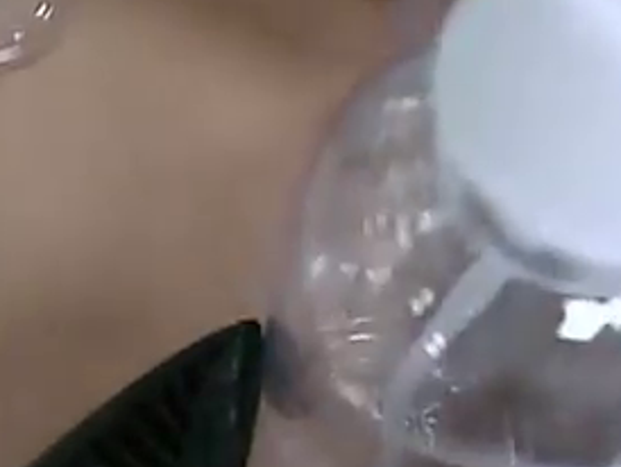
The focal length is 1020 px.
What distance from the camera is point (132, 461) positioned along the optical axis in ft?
0.352

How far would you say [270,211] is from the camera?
0.637ft

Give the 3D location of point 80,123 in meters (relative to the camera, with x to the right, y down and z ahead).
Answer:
(-0.045, -0.022, 0.203)

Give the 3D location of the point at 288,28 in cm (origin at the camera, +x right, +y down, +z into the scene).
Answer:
(-0.4, -4.2, 21.0)

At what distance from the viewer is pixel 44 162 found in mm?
200

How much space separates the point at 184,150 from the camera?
0.656 feet

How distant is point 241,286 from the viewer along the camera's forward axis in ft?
0.619

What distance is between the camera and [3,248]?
193 millimetres

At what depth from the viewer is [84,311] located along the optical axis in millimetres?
188

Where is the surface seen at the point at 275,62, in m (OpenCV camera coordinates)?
(-0.007, -0.035, 0.207)

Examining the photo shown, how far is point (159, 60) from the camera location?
0.683ft

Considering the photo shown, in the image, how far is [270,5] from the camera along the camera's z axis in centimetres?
21.2
